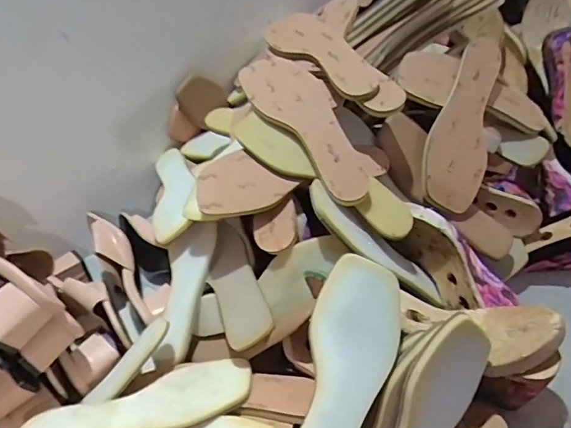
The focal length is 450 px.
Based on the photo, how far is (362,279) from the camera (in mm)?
425

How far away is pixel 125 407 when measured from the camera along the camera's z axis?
0.473m

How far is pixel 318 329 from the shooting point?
428 millimetres

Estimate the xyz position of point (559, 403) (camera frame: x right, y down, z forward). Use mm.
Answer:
(318, 220, 523)

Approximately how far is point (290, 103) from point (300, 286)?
229mm

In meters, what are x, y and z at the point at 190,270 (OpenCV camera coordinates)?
(-0.124, 0.074, 0.592)

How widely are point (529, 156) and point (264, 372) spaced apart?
1.545ft

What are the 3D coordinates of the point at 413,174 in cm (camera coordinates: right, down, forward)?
(17.3, -5.3, 61.0)

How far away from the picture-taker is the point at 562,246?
0.610m

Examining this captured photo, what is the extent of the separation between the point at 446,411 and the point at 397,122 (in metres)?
0.355

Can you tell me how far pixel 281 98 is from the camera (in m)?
0.573

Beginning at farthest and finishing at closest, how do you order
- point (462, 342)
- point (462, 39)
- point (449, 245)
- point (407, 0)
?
point (462, 39) → point (407, 0) → point (449, 245) → point (462, 342)

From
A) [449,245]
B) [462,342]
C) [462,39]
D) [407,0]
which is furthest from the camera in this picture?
[462,39]

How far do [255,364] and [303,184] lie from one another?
0.219 m

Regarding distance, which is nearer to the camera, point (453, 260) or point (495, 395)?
point (495, 395)

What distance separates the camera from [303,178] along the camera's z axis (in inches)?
21.69

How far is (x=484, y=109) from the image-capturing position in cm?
61.2

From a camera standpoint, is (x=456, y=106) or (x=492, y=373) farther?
(x=456, y=106)

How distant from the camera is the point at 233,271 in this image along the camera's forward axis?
1.876 feet

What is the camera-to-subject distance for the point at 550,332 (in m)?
0.447

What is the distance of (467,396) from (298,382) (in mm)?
172

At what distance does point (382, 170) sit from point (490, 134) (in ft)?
0.580

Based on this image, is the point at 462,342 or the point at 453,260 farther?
the point at 453,260
